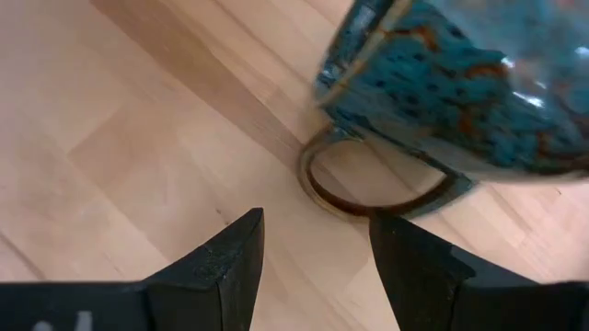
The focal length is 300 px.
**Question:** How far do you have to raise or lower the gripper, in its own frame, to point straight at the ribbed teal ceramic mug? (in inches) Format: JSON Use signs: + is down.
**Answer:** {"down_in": -2.0}

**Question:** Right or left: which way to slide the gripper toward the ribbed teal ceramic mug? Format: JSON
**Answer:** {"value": "right"}

